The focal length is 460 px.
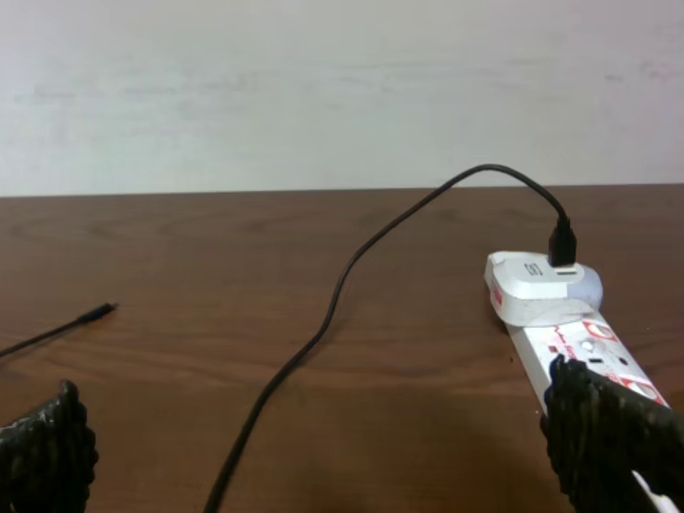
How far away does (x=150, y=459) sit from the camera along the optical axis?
0.275m

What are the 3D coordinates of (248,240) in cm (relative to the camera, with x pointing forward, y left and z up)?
(50.9, 10.5, 1.8)

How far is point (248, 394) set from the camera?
0.320m

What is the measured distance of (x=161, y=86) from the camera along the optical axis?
0.560 meters

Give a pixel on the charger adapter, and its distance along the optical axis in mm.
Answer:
(536, 280), 331 mm

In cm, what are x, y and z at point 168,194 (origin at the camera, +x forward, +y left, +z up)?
(62.8, 24.2, 8.7)

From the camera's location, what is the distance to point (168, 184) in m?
0.625

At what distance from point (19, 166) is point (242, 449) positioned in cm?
57.9

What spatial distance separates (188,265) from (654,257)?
0.455 metres

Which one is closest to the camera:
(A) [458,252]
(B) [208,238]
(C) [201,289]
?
(C) [201,289]

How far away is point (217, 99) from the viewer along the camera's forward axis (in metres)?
0.567

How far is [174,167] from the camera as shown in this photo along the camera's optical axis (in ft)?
2.011

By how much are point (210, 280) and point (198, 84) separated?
26.8 cm

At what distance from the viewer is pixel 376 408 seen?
310mm

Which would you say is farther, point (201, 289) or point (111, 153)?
point (111, 153)

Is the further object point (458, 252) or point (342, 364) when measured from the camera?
point (458, 252)

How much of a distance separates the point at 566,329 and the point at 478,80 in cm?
33.6

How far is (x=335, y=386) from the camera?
0.326 m
